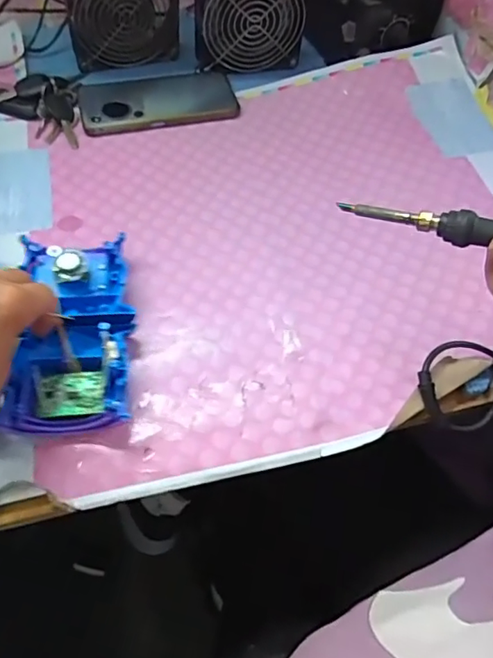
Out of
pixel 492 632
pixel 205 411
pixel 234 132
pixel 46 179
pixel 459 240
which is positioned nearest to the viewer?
pixel 492 632

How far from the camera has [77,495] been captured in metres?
0.35

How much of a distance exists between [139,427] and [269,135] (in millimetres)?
332

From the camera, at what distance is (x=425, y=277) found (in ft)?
1.52

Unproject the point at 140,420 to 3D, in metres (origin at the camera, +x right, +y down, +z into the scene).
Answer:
(-0.075, 0.062, 0.382)

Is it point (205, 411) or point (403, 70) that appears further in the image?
point (403, 70)

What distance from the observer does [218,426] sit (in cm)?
38.7

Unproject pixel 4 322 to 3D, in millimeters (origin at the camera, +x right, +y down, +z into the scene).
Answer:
(-132, -5, 285)

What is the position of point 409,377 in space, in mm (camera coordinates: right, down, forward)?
(124, 35, 419)

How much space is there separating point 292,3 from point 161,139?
0.677 ft

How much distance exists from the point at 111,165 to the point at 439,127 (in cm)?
34.1

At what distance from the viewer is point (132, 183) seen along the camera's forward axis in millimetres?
491

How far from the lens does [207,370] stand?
1.338 ft

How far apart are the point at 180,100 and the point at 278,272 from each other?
0.24 metres

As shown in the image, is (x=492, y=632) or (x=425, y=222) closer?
(x=492, y=632)

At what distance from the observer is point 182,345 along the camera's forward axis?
41.5cm

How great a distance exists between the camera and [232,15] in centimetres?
53.2

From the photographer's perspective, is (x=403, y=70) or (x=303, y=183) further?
(x=403, y=70)

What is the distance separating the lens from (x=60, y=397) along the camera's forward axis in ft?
1.19

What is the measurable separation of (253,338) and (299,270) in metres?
0.08

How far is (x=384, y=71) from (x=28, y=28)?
425mm

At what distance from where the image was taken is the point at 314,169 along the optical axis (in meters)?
0.53

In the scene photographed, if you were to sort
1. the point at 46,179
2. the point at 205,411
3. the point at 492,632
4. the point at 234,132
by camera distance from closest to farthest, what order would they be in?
the point at 492,632, the point at 205,411, the point at 46,179, the point at 234,132
